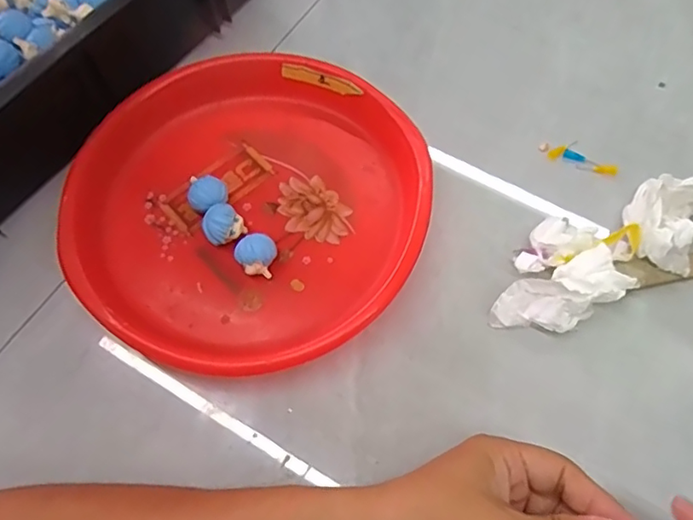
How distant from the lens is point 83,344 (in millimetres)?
390

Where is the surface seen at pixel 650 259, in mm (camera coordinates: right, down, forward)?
(214, 0, 380)

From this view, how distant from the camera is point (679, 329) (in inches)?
14.55

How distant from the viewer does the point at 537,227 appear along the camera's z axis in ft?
1.323

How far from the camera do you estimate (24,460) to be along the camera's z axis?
1.197 ft

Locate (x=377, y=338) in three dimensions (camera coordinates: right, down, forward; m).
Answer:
(0.021, 0.053, 0.380)

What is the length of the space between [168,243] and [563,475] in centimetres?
30.3

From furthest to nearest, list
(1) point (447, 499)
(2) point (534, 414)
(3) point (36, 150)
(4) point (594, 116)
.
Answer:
(4) point (594, 116)
(3) point (36, 150)
(2) point (534, 414)
(1) point (447, 499)

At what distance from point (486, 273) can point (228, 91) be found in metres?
0.252

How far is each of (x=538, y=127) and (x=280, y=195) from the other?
21.8 cm

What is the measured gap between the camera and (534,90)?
18.36 inches

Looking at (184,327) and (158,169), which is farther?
(158,169)

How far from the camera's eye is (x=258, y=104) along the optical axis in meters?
0.465

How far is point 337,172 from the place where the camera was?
442mm

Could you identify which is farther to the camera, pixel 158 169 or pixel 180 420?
pixel 158 169

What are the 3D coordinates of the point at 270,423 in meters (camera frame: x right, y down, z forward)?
(-0.048, 0.105, 0.363)

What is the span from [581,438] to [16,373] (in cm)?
37.2

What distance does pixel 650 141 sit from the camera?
0.440 m

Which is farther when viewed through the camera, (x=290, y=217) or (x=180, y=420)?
(x=290, y=217)

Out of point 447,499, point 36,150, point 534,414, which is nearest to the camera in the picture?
point 447,499

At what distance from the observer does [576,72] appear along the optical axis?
1.551 feet

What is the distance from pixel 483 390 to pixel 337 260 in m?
0.136

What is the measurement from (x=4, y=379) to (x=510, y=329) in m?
0.340
